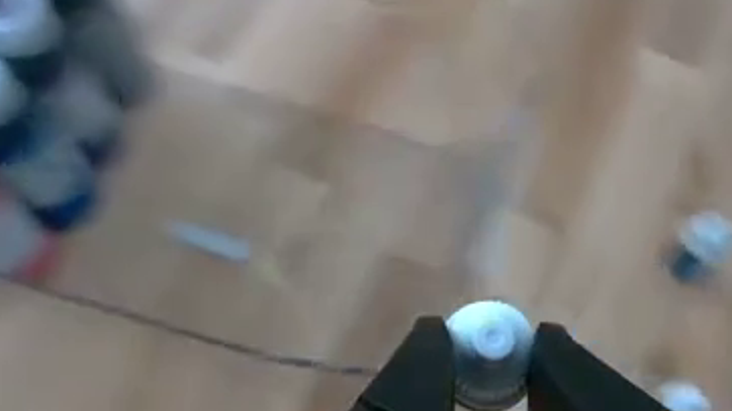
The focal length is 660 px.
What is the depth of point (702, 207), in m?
0.365
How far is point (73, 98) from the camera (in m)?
0.294
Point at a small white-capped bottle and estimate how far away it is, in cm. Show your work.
Pixel: (706, 248)
Edges: (682, 228), (719, 265)
Size in the image = sqrt((719 - 682)**2 + (265 - 228)**2) = 52 px
Real size ~ 2.5 cm
Depth = focal length * real size / size in the image = 660 * 2.5 / 52 = 31.7 cm
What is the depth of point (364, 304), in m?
0.323
